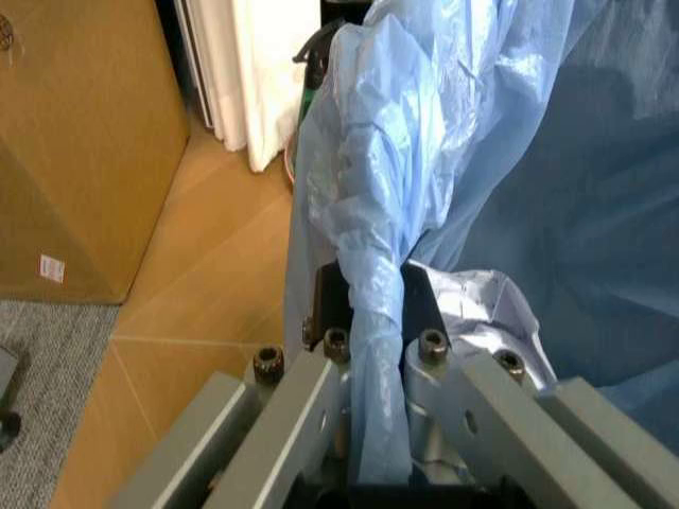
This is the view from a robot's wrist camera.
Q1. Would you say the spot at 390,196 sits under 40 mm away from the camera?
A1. No.

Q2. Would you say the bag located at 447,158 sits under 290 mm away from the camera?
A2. Yes.

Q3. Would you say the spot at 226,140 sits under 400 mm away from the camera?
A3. No.

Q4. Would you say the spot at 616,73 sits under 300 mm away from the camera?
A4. Yes.

